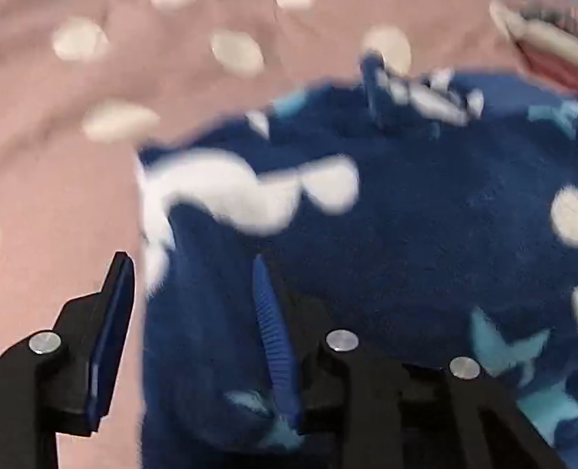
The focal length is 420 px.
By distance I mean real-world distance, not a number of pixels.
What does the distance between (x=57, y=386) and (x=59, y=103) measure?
0.365m

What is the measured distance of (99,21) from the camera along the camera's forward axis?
1.466ft

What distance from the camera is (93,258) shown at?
0.219 metres

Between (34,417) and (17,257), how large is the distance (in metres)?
0.205

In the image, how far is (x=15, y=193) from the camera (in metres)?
0.259

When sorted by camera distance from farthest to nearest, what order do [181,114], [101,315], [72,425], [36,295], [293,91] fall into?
[293,91]
[181,114]
[36,295]
[101,315]
[72,425]

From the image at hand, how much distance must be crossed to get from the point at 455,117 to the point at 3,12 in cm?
52.6

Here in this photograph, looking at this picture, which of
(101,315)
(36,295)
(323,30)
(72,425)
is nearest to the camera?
(72,425)

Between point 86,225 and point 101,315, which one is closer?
point 101,315

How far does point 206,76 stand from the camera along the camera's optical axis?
16.82 inches

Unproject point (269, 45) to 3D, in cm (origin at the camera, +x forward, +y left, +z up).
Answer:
(50.1, 1.9, 24.3)

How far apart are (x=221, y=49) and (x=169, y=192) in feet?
1.129

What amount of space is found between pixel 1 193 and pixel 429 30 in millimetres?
523

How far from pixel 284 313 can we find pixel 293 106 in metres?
0.198

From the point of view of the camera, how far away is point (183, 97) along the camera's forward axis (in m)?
0.393

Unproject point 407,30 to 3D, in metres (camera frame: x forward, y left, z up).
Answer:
(0.490, -0.167, 0.256)

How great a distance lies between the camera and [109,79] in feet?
1.271

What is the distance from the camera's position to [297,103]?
269 millimetres

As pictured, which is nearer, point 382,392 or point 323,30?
point 382,392

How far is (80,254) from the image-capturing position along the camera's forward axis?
0.221 meters

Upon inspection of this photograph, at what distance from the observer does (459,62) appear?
0.469m

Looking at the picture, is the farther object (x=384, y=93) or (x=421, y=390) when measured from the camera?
(x=384, y=93)

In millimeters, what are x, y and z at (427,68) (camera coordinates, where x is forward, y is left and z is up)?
(477, -182, 196)
